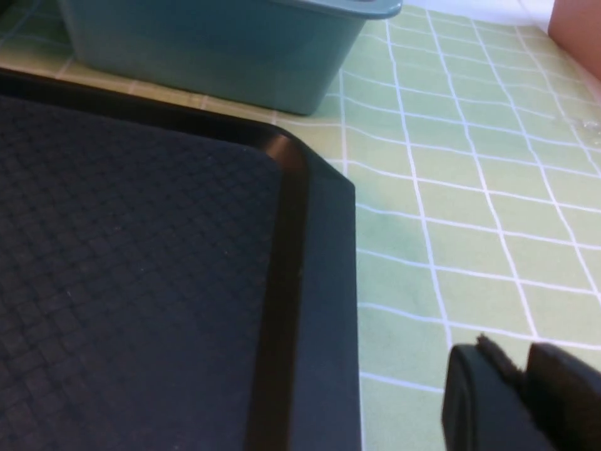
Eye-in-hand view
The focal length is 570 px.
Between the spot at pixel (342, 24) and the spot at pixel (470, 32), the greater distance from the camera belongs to the spot at pixel (470, 32).
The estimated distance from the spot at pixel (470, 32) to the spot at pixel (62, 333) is 0.482 meters.
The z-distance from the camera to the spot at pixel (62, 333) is 0.230 meters.
